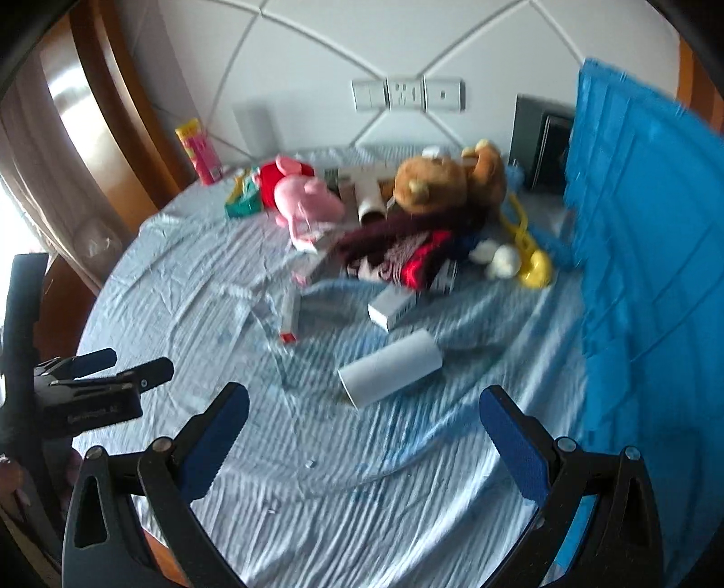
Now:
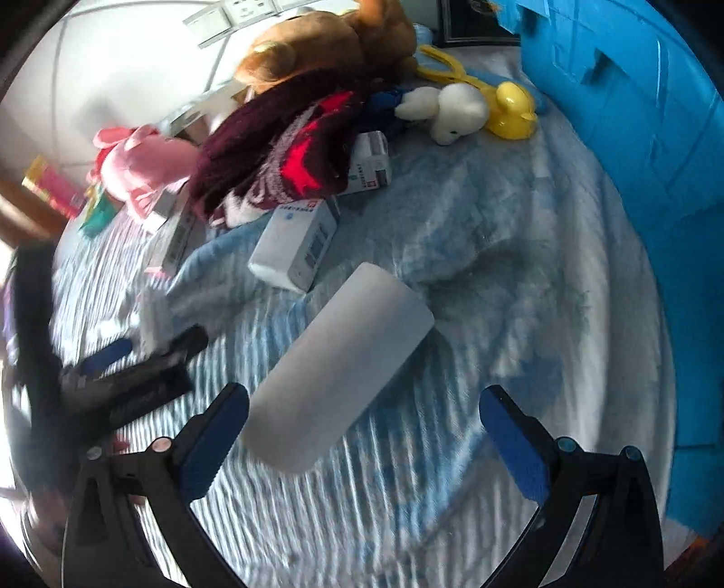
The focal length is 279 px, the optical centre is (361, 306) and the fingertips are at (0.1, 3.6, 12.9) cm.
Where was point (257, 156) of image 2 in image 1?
[387, 243]
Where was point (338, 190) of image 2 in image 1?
[424, 290]
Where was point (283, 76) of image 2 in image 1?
[418, 207]
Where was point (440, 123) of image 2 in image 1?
[490, 267]
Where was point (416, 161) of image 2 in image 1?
[469, 285]
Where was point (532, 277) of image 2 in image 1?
[499, 365]
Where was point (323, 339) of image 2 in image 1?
[386, 355]
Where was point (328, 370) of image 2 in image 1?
[382, 370]
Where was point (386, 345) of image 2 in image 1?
[414, 368]
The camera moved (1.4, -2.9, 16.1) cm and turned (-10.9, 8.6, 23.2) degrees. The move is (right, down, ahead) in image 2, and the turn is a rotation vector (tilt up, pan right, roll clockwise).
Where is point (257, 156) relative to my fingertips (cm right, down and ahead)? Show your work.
Same point in image 1: (387, 243)
Lens distortion: too large to triangulate
Depth ≈ 18.5 cm
Right of the camera ≈ -8.2 cm
Down from the camera ≈ -11.7 cm
Offset = (right, down, depth) - fingertips = (-8.2, -11.7, 18.5) - (0.1, 3.6, 12.9) = (-8.3, -15.3, 5.6) cm
Between the fingers? no
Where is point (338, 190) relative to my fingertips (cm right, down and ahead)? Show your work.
Same point in image 1: (424, 290)
Lens distortion: too large to triangulate
Depth ≈ 14.3 cm
Right of the camera ≈ -1.3 cm
Down from the camera ≈ -6.3 cm
Offset = (right, down, depth) - fingertips = (-1.3, -6.3, 14.3) - (0.1, 3.6, 12.9) = (-1.4, -9.9, 1.4) cm
Between the fingers? no
